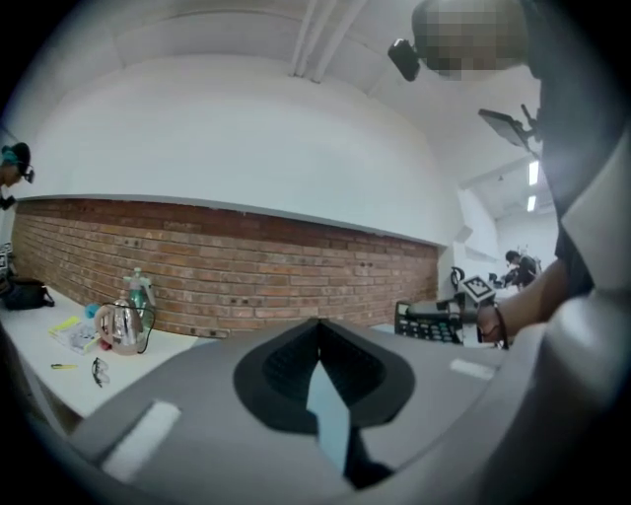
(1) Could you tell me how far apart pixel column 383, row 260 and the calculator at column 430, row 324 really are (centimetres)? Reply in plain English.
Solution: The estimated distance from the calculator at column 430, row 324 to pixel column 383, row 260 is 86.6cm.
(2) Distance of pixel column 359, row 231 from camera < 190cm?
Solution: yes
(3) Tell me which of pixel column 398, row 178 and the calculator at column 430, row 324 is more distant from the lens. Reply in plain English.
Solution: Between pixel column 398, row 178 and the calculator at column 430, row 324, the more distant from the lens is pixel column 398, row 178.
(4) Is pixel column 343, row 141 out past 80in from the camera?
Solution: no
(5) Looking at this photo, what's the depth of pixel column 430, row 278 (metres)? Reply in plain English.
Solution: In this image, the depth of pixel column 430, row 278 is roughly 1.317m.
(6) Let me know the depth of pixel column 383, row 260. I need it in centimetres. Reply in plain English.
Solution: The camera sees pixel column 383, row 260 at a depth of 106.5cm.
